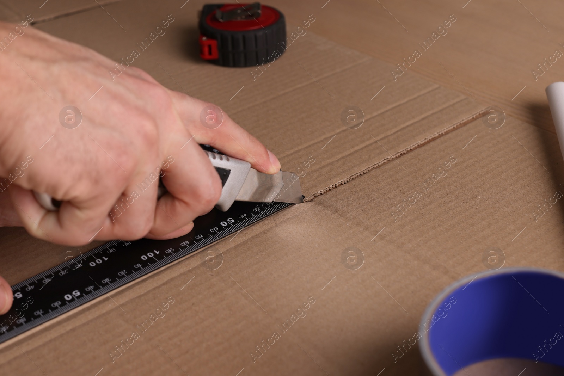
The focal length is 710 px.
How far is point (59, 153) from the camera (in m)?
0.313
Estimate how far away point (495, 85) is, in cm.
51.0
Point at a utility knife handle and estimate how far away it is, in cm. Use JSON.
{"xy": [222, 167], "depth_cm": 37.4}
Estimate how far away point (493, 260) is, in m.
0.365
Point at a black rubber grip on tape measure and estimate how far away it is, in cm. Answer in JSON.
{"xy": [244, 41], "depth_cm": 53.7}
